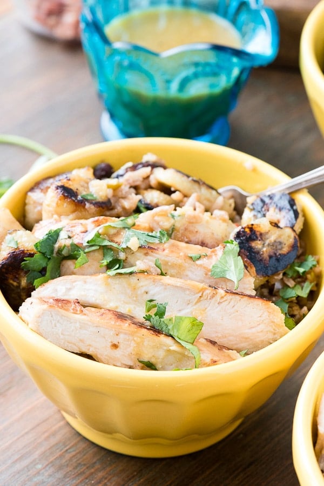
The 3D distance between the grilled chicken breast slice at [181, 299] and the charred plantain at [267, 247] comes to 55 millimeters.
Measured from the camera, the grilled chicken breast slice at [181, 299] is 407 millimeters away.
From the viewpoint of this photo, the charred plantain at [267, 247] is 439 millimeters away.
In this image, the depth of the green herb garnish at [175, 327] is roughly 397 millimeters.
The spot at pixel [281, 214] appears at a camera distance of 455 millimeters.
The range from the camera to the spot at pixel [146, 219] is 440 millimeters.
